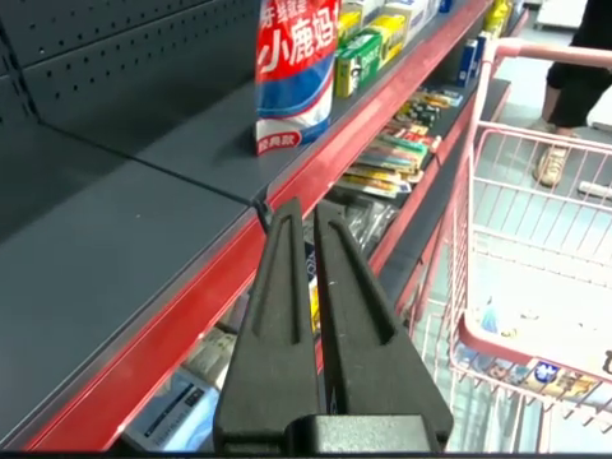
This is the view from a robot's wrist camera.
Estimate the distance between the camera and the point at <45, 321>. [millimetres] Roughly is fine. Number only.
247
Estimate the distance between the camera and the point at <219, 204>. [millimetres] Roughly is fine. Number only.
329
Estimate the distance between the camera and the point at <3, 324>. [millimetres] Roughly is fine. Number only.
245
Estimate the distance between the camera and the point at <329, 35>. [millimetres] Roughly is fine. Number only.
371
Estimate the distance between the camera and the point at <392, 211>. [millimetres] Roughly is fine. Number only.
915
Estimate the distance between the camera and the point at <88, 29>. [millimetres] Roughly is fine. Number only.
475
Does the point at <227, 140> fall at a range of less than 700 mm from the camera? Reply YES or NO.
YES.
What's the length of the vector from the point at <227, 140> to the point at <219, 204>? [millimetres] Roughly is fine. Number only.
100
